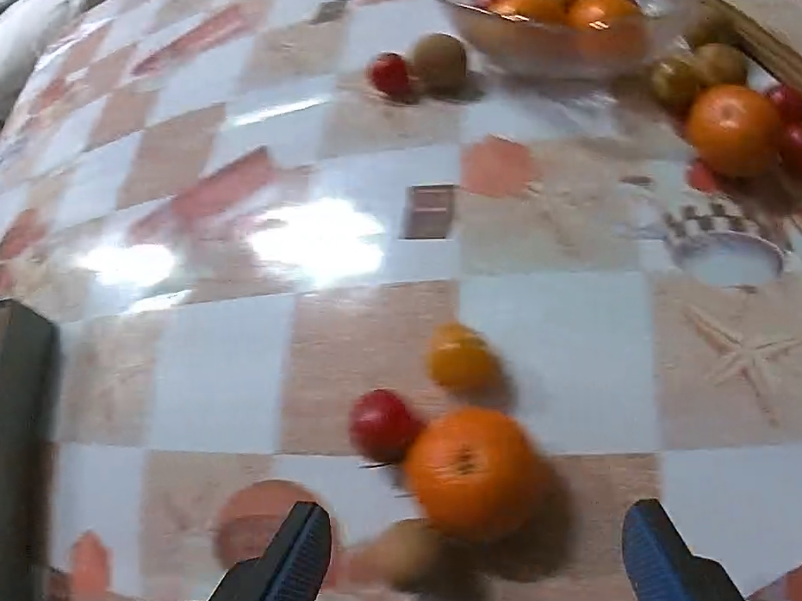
How wide does the yellow tomato @ (460, 356) measure? No need to be exact. Reply in plain English.

I'd estimate 24 millimetres.

how far is the brown fruit @ (411, 550) from the red tomato @ (391, 72) in real life
No need to be exact. Reply in plain English.

Estimated: 197 millimetres.

Find the distance between the yellow tomato @ (460, 356) and the camera. No need to be exact. Reply in plain English.

Close to 161 millimetres.

